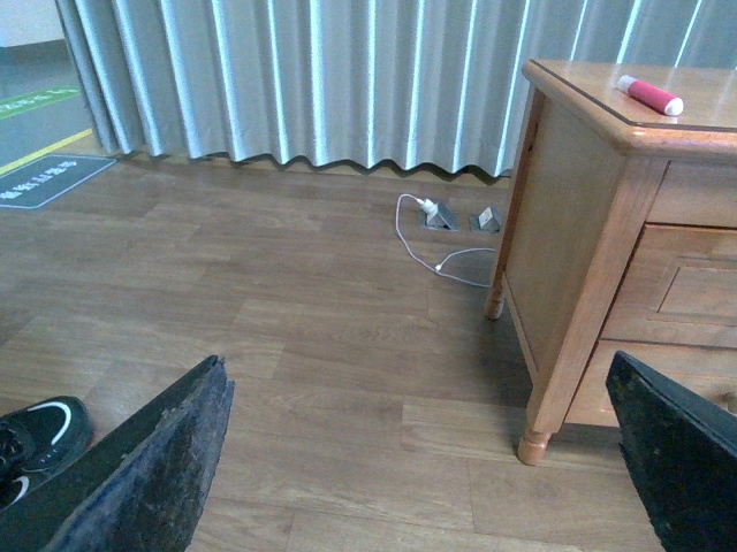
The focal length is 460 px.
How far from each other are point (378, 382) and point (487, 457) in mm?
235

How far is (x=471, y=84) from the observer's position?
1.551m

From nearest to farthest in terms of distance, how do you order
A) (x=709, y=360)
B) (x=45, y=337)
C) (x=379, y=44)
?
(x=709, y=360) < (x=45, y=337) < (x=379, y=44)

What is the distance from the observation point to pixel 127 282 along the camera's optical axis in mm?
1104

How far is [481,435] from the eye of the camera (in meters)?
0.751

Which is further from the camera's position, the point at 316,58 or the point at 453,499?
the point at 316,58

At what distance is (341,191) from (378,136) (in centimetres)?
26.8

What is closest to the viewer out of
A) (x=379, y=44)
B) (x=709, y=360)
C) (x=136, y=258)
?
(x=709, y=360)

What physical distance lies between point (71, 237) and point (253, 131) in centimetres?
73.7

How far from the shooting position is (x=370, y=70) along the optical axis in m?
1.530

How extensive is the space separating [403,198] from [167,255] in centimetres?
77.4

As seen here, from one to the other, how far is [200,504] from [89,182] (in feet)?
6.122

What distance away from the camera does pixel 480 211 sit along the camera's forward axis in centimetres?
151.1

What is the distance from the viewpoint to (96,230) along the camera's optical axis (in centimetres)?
132.0

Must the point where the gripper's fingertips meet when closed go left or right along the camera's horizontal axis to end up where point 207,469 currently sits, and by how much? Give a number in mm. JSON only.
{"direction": "left", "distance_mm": 41}

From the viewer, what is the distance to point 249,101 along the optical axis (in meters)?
1.645

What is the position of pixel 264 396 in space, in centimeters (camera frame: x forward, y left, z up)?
(81.9, 18.5, -20.3)

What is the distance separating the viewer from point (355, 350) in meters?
0.928

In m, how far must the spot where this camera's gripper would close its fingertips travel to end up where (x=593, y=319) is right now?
0.489

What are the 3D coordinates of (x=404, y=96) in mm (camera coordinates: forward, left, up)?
(1590, -128, 650)

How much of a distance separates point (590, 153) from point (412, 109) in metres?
1.185

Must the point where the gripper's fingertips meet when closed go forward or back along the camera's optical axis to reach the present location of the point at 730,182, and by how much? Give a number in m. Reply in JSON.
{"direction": "forward", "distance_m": 0.324}

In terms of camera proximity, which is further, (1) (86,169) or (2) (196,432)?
(1) (86,169)

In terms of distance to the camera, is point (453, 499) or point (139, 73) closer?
point (453, 499)

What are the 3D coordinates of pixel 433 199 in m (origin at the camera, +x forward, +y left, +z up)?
(1.573, -0.224, 0.286)

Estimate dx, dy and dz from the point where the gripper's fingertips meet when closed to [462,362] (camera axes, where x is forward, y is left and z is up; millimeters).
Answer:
(800, -176, -136)

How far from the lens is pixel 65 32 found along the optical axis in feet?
4.953
